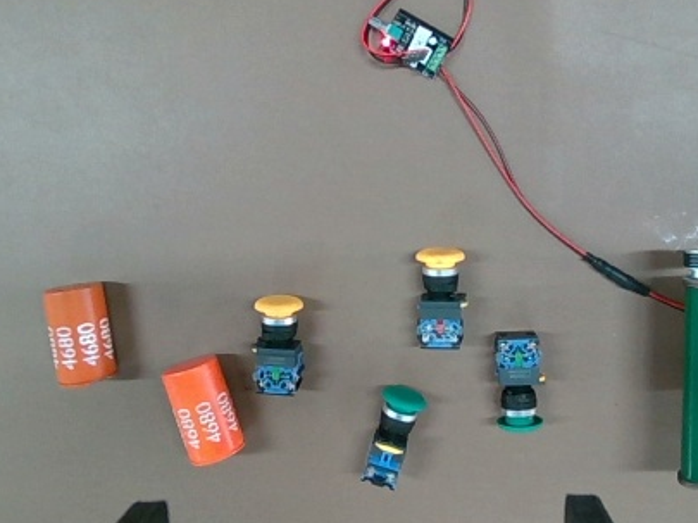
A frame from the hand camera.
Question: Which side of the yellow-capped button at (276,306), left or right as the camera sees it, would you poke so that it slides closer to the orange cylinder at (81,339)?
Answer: right

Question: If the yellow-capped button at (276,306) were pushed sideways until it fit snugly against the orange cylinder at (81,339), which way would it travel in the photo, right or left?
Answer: left

